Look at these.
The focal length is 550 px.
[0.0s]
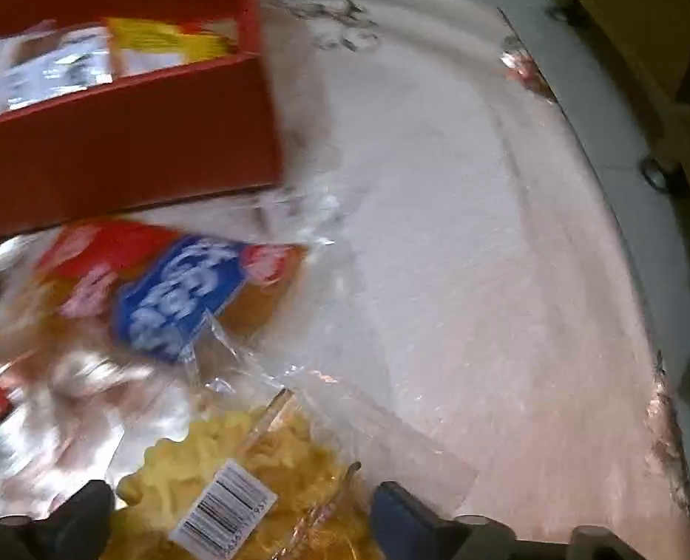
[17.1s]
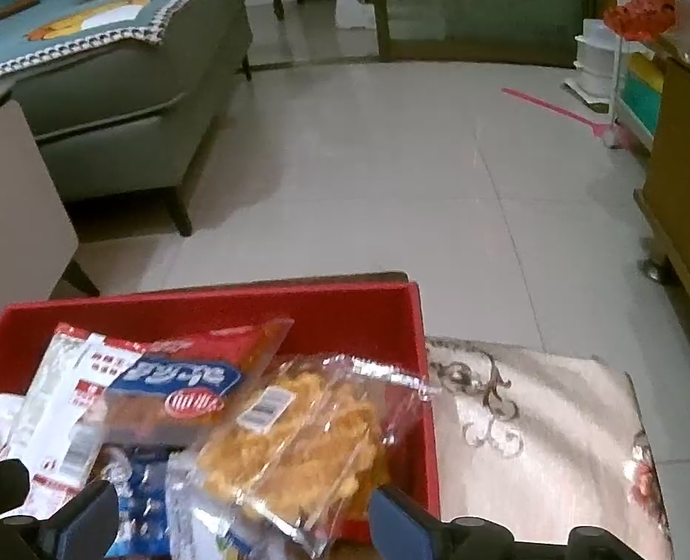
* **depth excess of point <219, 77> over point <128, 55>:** 0.392 meters
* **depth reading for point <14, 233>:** 0.632 meters
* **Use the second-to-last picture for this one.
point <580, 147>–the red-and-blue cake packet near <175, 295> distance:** 0.209 meters
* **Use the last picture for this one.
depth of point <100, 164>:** 0.830 meters
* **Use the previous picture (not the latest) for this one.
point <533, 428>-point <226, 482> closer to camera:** point <226, 482>
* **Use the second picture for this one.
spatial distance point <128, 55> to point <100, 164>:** 0.202 meters
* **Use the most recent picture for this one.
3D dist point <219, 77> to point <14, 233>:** 0.626 meters
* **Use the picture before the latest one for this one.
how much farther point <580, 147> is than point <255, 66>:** 0.068 meters
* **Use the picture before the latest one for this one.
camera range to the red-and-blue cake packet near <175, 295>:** 0.187 meters
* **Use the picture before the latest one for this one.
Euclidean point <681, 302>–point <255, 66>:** 0.511 meters
